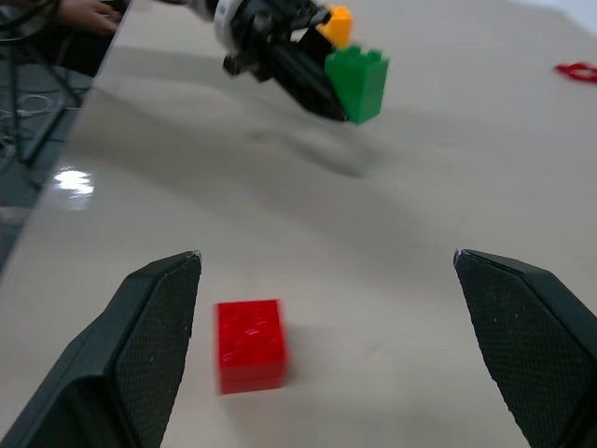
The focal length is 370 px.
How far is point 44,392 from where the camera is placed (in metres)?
0.054

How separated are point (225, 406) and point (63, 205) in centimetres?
17.0

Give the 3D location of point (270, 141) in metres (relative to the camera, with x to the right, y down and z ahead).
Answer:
(-0.020, -0.070, 0.313)

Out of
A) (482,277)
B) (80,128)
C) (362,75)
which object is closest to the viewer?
(482,277)

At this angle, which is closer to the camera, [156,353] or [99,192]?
[156,353]

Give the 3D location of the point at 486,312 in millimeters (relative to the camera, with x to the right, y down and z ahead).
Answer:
(45, 21, 86)

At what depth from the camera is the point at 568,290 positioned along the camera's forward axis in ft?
0.233

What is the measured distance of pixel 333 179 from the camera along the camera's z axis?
0.292 m

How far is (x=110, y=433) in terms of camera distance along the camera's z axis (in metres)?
0.059

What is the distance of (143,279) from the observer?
0.074 meters

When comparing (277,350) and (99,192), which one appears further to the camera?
(99,192)

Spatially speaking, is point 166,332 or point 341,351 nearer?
point 166,332

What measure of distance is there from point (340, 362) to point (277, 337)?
4.7 centimetres

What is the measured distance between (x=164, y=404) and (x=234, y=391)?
112 mm

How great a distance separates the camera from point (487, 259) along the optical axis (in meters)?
0.088

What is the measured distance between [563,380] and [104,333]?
0.078 m

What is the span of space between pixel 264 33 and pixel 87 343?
26.0cm

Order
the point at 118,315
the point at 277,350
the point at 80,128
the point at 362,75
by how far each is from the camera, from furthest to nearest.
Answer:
1. the point at 80,128
2. the point at 362,75
3. the point at 277,350
4. the point at 118,315

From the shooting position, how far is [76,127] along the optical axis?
0.977ft

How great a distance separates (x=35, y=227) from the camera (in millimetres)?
229

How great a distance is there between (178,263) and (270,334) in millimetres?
89

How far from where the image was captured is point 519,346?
0.074m

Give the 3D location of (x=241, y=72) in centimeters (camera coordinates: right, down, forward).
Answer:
(-4.4, -12.6, 30.5)
